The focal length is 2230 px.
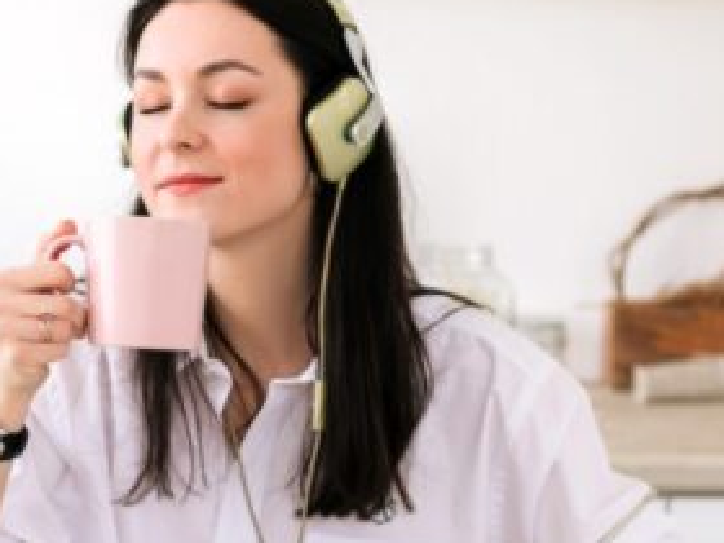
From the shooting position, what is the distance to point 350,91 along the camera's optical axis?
1864mm

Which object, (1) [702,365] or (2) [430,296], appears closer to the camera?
(2) [430,296]

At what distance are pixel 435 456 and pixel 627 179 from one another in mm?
1376

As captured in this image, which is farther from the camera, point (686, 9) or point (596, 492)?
point (686, 9)

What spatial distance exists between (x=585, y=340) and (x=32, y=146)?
0.84 metres

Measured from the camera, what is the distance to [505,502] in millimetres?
1943

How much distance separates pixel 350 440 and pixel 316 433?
0.03m

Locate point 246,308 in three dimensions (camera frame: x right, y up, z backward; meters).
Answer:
(-0.10, -0.03, -1.96)

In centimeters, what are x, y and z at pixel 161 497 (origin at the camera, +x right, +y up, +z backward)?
(-17, -19, -190)

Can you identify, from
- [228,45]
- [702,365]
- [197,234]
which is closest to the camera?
[197,234]

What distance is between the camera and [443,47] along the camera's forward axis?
3.21 metres

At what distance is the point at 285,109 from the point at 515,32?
4.57ft

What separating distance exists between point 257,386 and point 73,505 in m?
0.19

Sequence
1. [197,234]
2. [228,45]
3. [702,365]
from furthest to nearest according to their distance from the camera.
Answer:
[702,365] → [228,45] → [197,234]

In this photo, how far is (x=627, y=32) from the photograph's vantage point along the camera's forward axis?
3234 millimetres

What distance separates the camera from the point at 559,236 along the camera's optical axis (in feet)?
10.6

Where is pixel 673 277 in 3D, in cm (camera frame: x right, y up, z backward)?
(45, -1, -325)

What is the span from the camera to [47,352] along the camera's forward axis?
165cm

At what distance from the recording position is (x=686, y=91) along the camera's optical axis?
324cm

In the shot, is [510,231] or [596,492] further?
[510,231]

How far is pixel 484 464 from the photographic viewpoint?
1.94m

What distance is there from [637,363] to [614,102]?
386mm

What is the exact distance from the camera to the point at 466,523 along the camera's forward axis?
1935 mm
